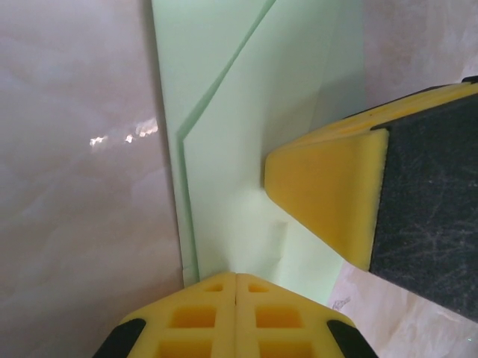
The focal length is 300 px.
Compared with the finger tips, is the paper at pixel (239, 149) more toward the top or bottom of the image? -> Top
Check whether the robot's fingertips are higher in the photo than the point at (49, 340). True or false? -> True
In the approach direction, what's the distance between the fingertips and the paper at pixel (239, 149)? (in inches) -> 0.7 in
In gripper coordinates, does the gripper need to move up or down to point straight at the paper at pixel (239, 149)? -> Up
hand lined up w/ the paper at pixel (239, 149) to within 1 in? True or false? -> False
